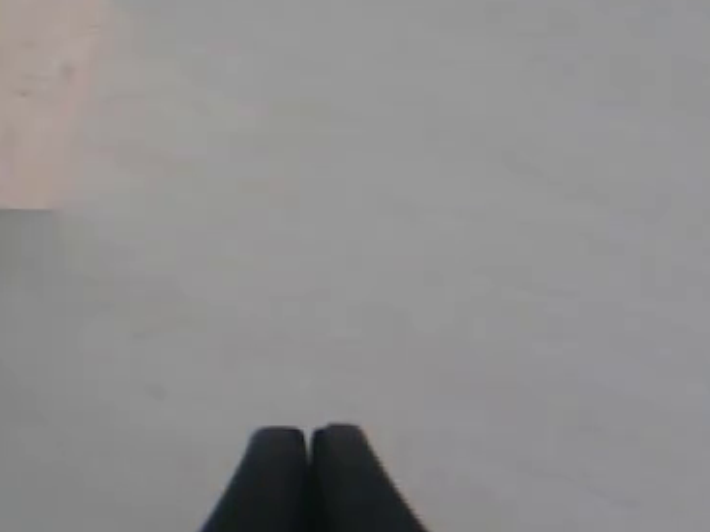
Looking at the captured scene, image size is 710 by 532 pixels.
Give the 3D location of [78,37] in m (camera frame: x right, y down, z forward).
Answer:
(-0.089, -0.074, 0.301)

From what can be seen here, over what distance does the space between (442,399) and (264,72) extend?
126mm

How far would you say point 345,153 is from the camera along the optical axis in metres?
0.321

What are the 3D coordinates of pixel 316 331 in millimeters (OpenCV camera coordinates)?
(-13, 22, 324)

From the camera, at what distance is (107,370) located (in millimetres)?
330

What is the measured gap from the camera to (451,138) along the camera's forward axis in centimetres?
31.9

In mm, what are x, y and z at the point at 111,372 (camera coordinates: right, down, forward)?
(-85, 37, 330)

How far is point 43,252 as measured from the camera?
1.081 ft

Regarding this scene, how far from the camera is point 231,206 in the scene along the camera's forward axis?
325 millimetres

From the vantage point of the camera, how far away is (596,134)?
0.316 meters

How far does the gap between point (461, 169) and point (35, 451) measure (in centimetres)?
17.8

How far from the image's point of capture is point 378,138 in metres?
0.320

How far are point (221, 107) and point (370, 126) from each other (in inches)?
2.03

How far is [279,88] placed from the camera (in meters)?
0.322

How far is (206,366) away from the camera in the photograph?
0.327 meters

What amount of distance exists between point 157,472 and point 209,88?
13.4 centimetres

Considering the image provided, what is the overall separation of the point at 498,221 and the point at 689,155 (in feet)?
0.208

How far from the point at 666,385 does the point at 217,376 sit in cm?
14.7
